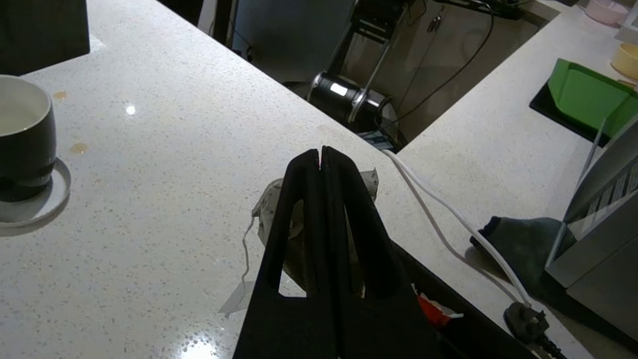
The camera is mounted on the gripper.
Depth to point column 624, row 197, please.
418 millimetres
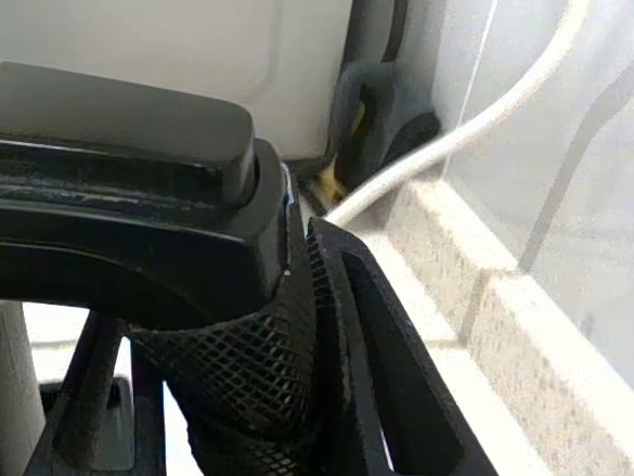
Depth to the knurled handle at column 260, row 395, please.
87 millimetres
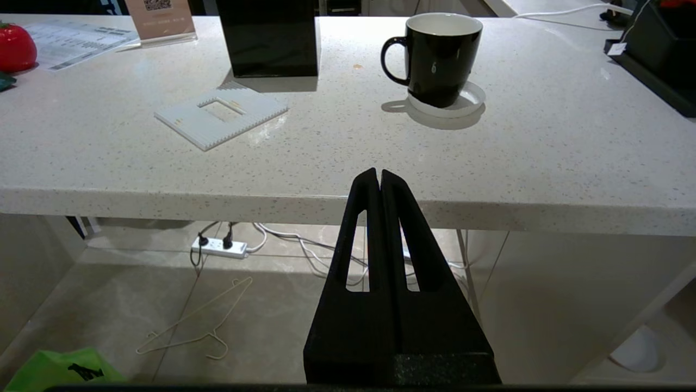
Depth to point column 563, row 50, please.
622 millimetres
